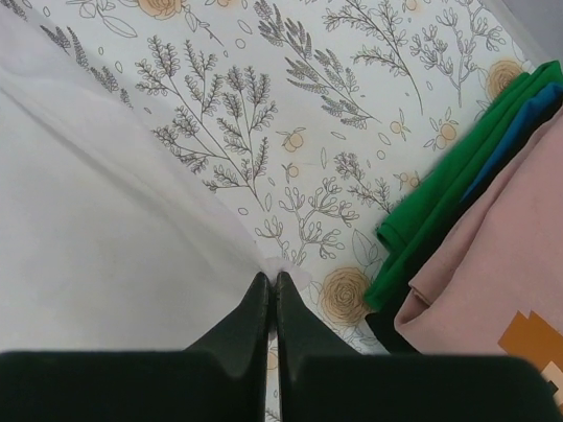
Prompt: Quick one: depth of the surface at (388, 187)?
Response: I'd estimate 0.28 m.

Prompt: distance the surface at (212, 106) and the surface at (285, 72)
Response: About 0.05 m apart.

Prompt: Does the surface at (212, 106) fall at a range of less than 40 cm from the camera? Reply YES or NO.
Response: YES.

